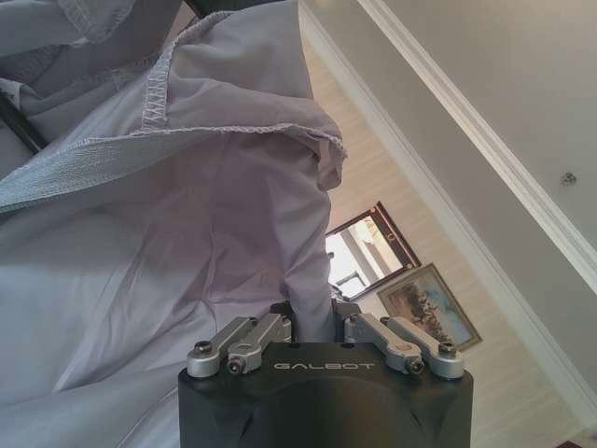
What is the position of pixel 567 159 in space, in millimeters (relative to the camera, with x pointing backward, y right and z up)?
(-2204, 1671, 413)

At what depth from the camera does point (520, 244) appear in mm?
2942

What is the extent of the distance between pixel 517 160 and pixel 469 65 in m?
0.76

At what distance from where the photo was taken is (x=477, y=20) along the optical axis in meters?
2.29

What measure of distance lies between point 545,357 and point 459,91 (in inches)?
95.81

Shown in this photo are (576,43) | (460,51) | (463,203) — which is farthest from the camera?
(463,203)

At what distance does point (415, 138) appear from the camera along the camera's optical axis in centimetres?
369.2

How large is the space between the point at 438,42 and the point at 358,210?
5.493ft

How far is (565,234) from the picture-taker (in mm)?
2504

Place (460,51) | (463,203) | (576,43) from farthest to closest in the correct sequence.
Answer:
(463,203) → (460,51) → (576,43)

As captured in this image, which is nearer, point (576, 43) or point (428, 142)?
point (576, 43)

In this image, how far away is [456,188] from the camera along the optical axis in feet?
11.25

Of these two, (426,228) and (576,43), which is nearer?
(576,43)

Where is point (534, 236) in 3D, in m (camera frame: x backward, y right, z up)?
(-2.710, 1.800, -0.075)

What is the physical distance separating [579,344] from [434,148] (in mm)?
2011

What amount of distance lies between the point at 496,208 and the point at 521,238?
11.85 inches

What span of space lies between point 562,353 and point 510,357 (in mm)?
425

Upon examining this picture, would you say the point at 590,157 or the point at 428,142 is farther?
the point at 428,142

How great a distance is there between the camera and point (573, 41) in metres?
1.80

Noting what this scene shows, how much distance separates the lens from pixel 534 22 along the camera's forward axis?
1.94 metres

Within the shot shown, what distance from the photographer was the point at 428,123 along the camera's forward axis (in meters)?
3.30

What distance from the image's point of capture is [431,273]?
3.51m

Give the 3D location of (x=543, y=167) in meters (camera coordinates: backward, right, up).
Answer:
(-2.429, 1.677, 0.398)
